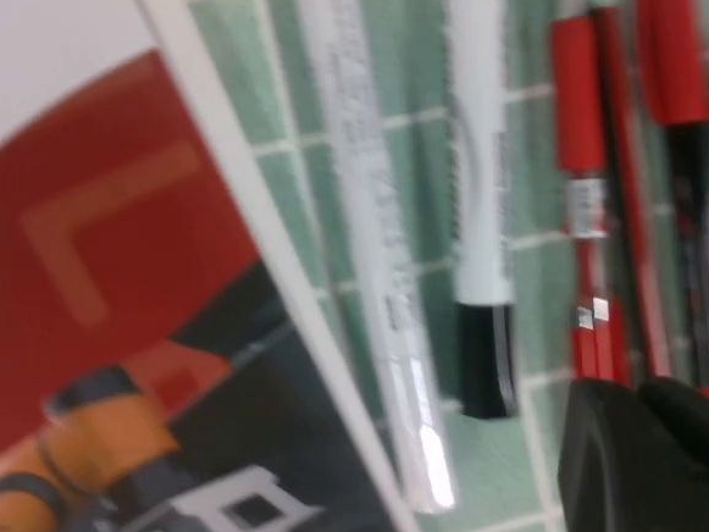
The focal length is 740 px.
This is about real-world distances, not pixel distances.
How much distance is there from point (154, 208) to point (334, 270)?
1.88 inches

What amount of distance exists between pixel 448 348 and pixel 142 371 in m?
0.080

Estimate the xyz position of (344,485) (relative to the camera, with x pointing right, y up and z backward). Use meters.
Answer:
(-0.003, -0.058, -0.196)

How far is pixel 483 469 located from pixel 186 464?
3.16 inches

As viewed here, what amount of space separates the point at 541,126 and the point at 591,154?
0.049 feet

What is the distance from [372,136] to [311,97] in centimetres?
2.0

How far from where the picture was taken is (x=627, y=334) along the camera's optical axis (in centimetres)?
21.0

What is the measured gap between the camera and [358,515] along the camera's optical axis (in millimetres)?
197

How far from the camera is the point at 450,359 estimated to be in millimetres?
201

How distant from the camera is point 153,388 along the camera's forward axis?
18.6 centimetres

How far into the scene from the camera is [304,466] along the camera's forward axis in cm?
19.4

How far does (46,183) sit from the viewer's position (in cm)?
17.8

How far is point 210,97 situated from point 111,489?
0.334ft

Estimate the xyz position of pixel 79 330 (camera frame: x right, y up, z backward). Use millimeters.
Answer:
(-67, -16, -182)

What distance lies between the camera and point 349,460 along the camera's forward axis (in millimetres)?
195

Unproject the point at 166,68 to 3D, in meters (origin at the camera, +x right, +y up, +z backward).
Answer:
(-0.046, 0.048, -0.181)

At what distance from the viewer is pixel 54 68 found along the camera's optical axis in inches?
6.96

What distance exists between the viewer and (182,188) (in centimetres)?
18.3
